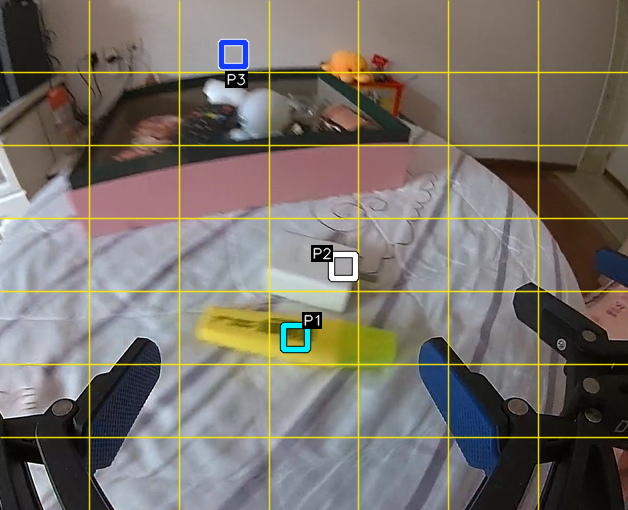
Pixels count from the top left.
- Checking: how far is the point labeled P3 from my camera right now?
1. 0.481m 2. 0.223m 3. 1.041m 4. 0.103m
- 3.
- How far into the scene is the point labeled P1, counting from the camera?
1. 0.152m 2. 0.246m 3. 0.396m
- 1.
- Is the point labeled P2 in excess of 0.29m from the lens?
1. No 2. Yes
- 1.
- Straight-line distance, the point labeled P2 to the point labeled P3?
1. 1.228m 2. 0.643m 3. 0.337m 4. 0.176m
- 1.
